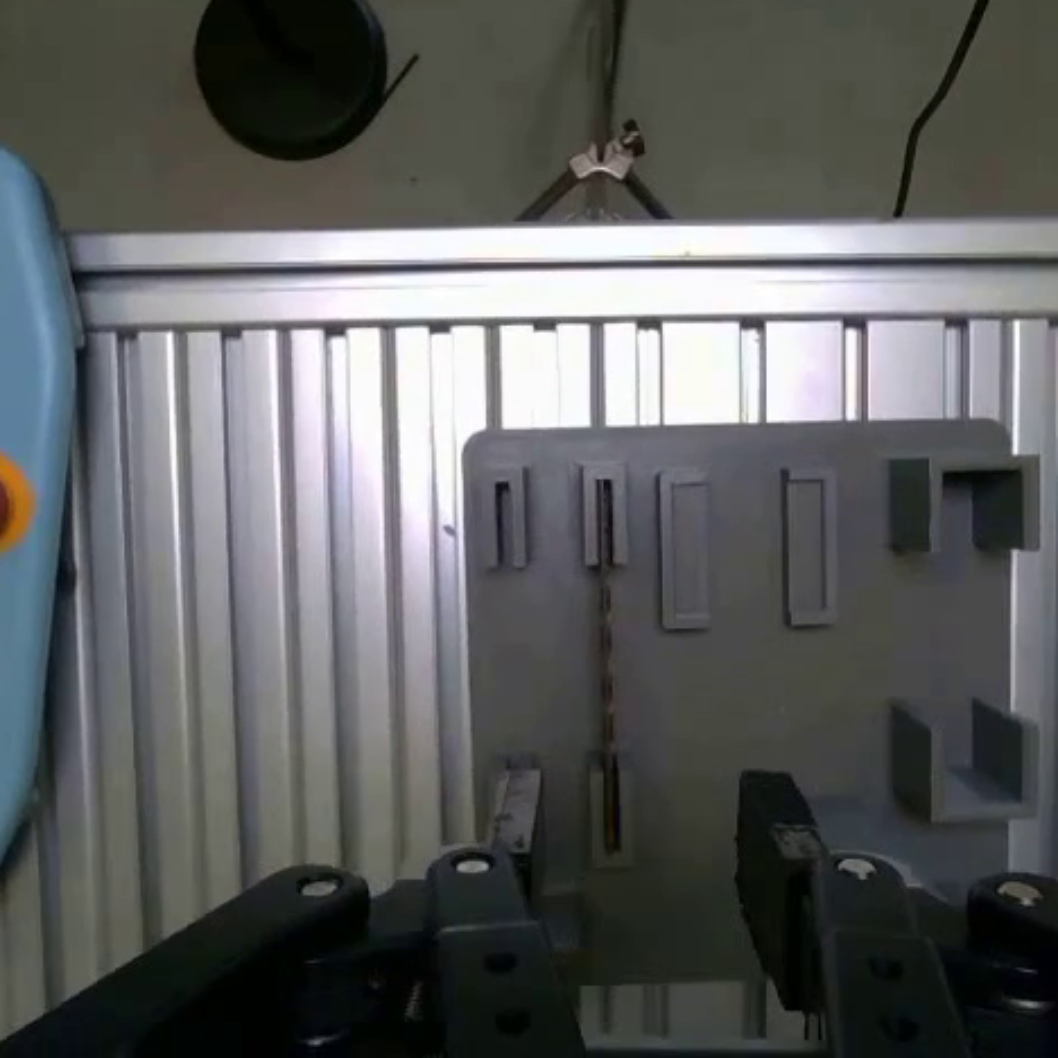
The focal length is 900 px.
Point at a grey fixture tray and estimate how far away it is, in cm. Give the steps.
Pixel: (810, 573)
Edges: (472, 708), (1006, 695)
Apparent size = √((1006 - 472)² + (708 - 695)²) = 534 px
Physical size ≈ 20.5 cm
Distance = focal length × physical size / apparent size = 900 × 20.5 / 534 = 34.6 cm
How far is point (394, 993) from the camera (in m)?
0.104
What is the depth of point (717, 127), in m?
1.123
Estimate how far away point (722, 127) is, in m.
1.123
